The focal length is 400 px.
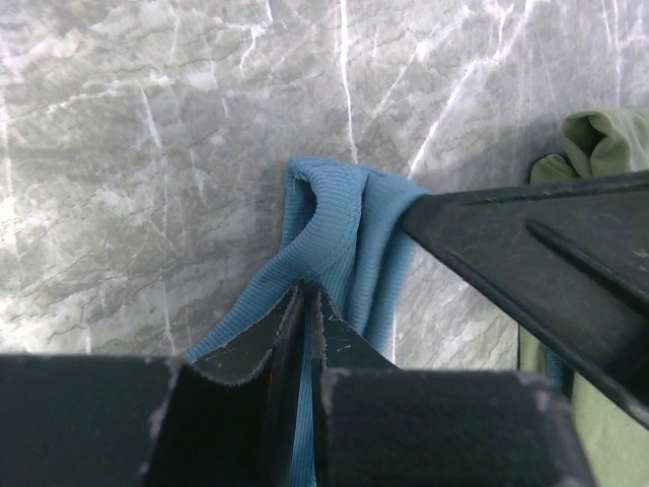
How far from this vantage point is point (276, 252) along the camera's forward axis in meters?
0.15

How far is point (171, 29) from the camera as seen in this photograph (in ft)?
0.40

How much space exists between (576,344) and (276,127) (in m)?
0.12

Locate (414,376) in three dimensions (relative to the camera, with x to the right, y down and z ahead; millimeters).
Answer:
(8, 11, 33)

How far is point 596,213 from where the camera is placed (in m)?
0.10

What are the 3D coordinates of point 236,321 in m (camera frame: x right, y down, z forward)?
(-0.030, 0.026, 0.140)

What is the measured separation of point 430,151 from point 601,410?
17.1 cm

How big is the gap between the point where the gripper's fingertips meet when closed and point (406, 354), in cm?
6.9

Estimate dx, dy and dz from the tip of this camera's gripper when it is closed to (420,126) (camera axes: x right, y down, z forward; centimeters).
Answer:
(5.0, -7.2, 2.9)

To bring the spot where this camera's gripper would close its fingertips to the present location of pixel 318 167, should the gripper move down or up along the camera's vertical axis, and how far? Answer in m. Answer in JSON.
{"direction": "up", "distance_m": 0.045}

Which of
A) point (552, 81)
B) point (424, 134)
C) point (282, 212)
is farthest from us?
point (552, 81)

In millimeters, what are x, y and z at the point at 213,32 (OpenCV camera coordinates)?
(-36, -70, 129)

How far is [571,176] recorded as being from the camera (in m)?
0.20

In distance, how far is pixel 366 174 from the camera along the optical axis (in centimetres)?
14.5

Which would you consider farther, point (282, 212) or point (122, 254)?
point (282, 212)

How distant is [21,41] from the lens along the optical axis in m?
0.10

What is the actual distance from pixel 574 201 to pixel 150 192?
124 millimetres

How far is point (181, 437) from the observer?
0.03 m

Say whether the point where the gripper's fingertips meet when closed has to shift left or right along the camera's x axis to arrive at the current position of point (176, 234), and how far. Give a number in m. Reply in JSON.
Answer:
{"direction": "left", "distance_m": 0.042}

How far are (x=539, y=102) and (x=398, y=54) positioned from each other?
10.6cm

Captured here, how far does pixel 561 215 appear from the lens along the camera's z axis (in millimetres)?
107

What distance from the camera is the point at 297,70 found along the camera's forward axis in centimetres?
14.5

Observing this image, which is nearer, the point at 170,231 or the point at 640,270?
the point at 640,270

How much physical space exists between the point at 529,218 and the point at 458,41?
0.12m

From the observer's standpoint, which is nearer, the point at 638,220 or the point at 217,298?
the point at 638,220

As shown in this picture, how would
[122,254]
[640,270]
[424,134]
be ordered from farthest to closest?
1. [424,134]
2. [122,254]
3. [640,270]

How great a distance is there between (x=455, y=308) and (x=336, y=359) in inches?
5.53
